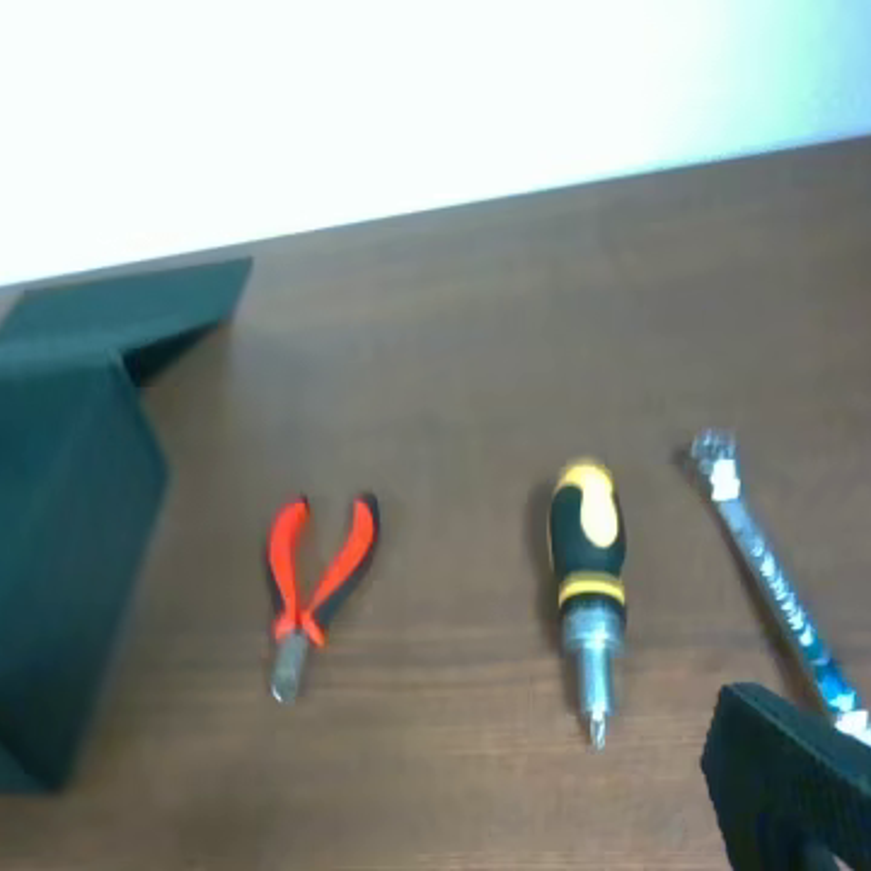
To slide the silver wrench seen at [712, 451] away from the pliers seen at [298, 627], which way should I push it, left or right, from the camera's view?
right
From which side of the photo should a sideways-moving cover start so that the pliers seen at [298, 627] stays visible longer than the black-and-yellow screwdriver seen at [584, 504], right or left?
right
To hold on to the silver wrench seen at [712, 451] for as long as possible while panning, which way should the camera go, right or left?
right
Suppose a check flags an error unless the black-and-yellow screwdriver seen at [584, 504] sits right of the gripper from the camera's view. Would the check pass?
yes
